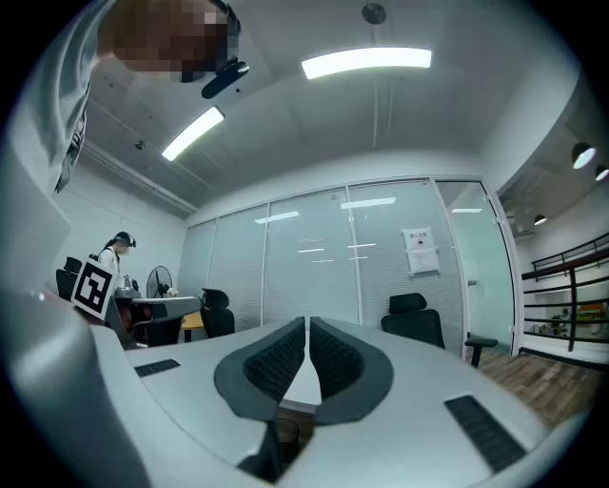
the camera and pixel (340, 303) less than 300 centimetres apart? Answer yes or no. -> Yes
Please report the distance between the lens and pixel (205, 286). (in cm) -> Pixel (205, 286) sits about 228.9 centimetres away.
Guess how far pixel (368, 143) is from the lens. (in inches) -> Pixel (368, 143) sits about 81.4 inches away.
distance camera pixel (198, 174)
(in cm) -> Around 322.4 centimetres.
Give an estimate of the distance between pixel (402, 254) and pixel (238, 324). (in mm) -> It's about 2395 millimetres.
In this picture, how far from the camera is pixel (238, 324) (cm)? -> The camera is 185.6 centimetres from pixel (238, 324).
